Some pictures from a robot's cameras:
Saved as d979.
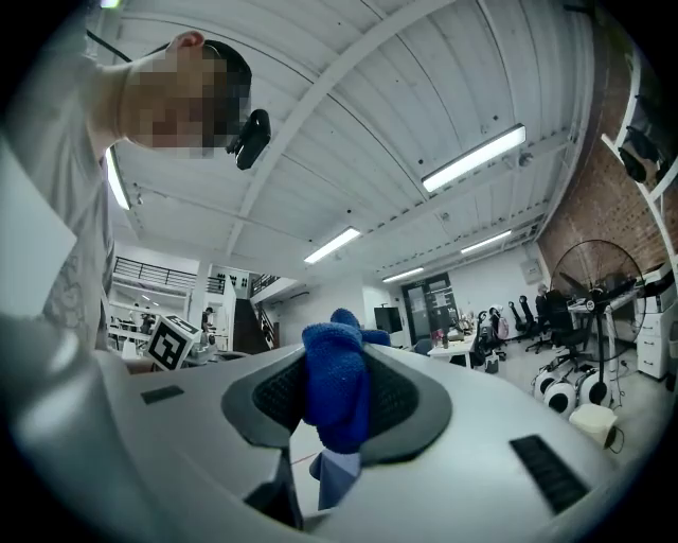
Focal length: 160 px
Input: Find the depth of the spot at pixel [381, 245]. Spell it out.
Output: Three hundred fifty centimetres.
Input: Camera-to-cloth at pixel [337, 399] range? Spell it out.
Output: Seven centimetres.
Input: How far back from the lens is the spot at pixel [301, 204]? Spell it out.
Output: Two hundred fifteen centimetres.
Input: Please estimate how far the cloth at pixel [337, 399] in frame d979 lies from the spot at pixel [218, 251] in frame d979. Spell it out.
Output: Three hundred ninety-nine centimetres.
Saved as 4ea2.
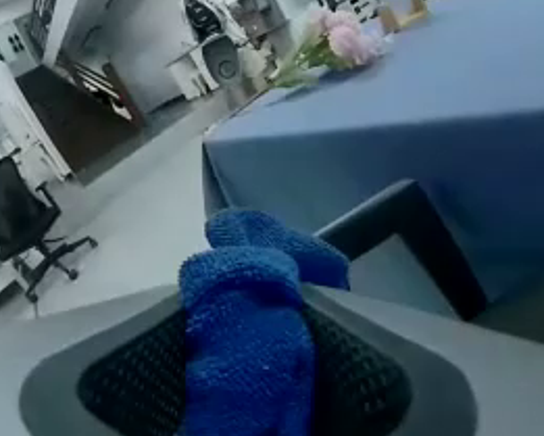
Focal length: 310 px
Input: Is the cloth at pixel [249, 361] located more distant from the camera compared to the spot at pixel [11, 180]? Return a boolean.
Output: False
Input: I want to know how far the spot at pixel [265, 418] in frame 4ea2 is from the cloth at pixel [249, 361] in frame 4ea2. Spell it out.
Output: Two centimetres.
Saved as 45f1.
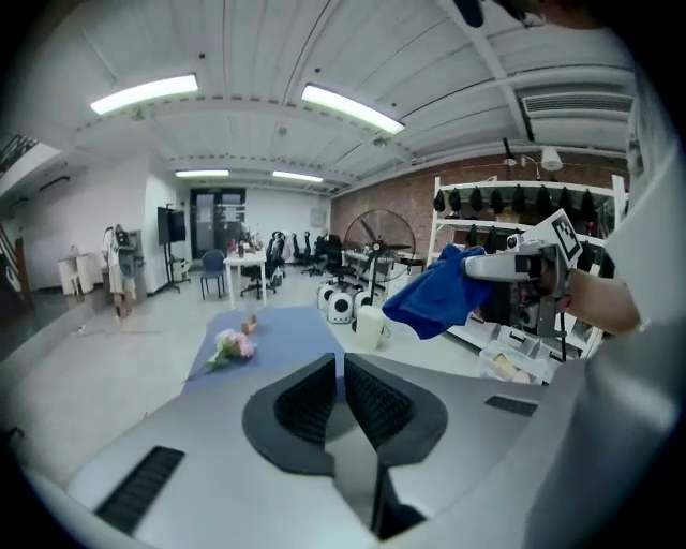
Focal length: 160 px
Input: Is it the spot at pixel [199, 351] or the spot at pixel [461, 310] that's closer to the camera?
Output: The spot at pixel [461, 310].
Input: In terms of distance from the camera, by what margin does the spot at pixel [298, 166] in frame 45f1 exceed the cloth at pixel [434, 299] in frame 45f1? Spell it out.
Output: Three hundred forty-five centimetres.
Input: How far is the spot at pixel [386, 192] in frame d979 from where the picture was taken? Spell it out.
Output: Two hundred five centimetres.
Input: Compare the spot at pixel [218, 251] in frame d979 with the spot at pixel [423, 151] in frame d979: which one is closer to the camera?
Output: The spot at pixel [423, 151] in frame d979.
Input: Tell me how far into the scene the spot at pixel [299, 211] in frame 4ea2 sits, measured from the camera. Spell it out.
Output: Forty centimetres.
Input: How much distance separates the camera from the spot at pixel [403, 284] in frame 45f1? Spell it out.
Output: Two hundred fifty-eight centimetres.
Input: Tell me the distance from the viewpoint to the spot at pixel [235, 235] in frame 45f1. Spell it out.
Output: Four hundred fifty-six centimetres.
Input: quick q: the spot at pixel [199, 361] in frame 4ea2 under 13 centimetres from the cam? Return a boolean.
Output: True
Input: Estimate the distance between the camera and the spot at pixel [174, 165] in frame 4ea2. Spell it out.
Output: Three hundred nineteen centimetres.
